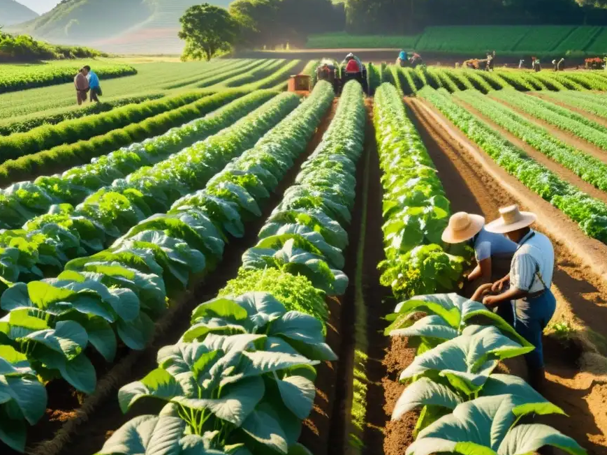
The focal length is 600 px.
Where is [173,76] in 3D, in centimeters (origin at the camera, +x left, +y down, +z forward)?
(995, -1159, 4633)

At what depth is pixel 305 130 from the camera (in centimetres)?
1852

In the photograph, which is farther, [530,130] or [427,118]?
[427,118]

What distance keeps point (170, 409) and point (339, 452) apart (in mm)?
1732

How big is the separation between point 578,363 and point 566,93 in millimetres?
31921

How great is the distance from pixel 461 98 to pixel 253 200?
83.4ft

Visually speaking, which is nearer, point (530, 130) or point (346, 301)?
point (346, 301)

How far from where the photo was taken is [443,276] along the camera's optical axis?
6.75 metres

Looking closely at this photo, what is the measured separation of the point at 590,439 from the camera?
5.00 metres

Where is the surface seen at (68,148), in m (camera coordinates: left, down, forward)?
(6.24, -2.09, 16.11)

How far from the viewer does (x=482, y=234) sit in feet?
20.7

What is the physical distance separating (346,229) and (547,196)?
4868mm

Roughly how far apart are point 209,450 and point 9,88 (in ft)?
123

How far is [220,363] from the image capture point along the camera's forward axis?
378cm

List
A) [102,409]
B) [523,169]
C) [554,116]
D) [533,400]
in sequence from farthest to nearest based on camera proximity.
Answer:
[554,116], [523,169], [102,409], [533,400]

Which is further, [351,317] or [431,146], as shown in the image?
[431,146]

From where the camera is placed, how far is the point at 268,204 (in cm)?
1206

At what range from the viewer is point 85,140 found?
18.8 metres

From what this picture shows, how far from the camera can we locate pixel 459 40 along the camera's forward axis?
76.0 meters

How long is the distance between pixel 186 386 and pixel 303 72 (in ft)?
153

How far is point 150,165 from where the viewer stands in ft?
47.2

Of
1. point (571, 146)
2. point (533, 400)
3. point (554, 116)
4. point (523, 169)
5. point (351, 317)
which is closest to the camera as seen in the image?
point (533, 400)

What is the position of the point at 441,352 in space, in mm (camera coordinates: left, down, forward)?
(-949, 859, 4159)
